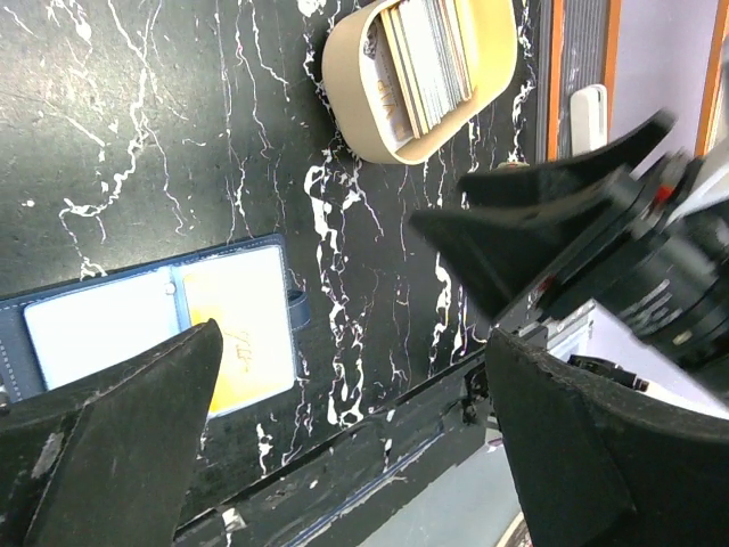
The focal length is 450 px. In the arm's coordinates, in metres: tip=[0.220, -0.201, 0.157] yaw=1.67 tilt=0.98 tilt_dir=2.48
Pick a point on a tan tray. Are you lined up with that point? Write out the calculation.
Tan tray: pixel (494, 25)
Going straight down, the gripper lands at: (179, 273)
Gap right in the picture ≈ 0.260 m
Gap up in the picture ≈ 0.170 m
Picture right, in the arm's axes = (cos(yaw), sin(yaw)) = (cos(1.67), sin(1.67)) = (-0.099, 0.995)
Picture up, in the arm's axes = (-sin(yaw), cos(yaw)) = (-0.995, -0.099)
Move = gap right × picture right + gap up × picture up = 0.260 × (-0.099, 0.995) + 0.170 × (-0.995, -0.099) = (-0.195, 0.242) m
New position = tip + move = (0.220, -0.201) + (-0.195, 0.242) = (0.025, 0.041) m
Distance to move = √((-0.195)² + 0.242²) = 0.311 m
Lined up (within 0.02 m)? 0.311 ≥ 0.02, so no
